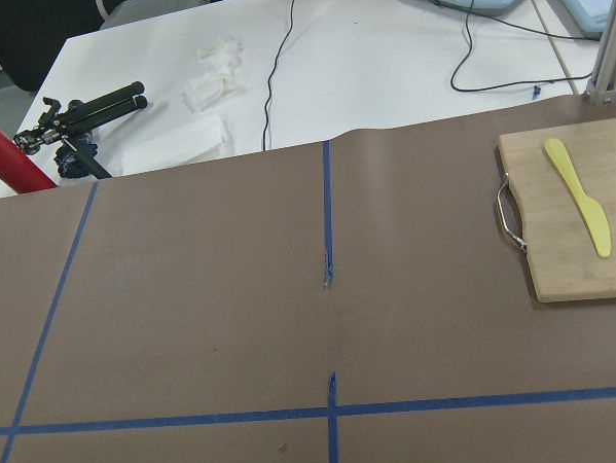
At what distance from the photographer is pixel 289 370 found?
0.541 m

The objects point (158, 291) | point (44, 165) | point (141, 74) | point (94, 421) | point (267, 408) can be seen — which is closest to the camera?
point (267, 408)

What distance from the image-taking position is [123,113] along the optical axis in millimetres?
1034

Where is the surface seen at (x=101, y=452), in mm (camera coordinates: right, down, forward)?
(-235, 251, 543)

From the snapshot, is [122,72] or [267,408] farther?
[122,72]

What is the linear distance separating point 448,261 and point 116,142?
30.57 inches

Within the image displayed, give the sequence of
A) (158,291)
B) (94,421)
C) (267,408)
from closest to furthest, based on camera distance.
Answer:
1. (267,408)
2. (94,421)
3. (158,291)

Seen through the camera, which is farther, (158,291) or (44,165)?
(44,165)

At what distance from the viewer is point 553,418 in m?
0.447

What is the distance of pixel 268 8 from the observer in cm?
118.5

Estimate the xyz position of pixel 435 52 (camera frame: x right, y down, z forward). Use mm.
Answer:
(250, -350, 937)

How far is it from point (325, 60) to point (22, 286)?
708 mm

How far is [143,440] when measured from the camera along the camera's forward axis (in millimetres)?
538

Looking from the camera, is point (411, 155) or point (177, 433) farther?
point (411, 155)

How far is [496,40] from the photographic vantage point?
91.2cm

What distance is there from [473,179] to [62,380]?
0.587 meters

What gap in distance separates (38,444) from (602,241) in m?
0.683

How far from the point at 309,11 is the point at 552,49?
551 millimetres

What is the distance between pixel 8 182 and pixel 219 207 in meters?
0.461

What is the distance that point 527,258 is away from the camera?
0.529 metres

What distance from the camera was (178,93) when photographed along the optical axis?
3.534ft

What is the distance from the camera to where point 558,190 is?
1.832 ft

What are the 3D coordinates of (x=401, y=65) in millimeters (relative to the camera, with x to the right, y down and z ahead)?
(185, -328, 943)
